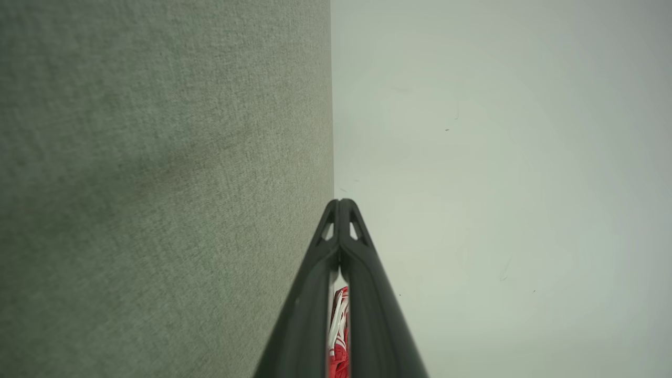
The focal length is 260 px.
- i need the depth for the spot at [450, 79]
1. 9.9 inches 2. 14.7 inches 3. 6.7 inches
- 2
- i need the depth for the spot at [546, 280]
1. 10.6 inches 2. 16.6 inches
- 2
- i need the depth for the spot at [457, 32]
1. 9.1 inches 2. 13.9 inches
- 2
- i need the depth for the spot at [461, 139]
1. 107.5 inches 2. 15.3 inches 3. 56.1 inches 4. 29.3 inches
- 2
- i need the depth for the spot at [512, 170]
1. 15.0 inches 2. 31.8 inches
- 1
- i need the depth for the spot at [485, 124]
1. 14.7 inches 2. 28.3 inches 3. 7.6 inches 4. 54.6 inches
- 1
